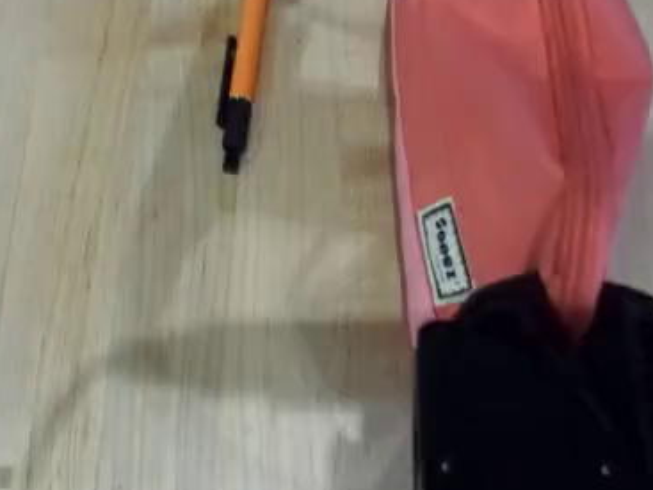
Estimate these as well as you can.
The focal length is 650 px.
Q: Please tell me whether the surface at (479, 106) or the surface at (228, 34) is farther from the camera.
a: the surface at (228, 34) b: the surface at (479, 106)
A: a
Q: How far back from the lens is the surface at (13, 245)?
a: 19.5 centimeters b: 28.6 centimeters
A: b
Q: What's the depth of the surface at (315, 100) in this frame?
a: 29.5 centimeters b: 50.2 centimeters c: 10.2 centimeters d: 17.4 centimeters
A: a
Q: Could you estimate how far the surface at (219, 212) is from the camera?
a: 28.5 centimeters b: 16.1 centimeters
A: a
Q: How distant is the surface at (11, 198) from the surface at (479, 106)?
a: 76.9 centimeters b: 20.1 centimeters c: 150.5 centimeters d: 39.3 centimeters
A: b
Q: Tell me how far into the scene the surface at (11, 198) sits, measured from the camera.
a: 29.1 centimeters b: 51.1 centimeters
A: a
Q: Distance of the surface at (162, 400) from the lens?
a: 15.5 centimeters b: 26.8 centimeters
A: b
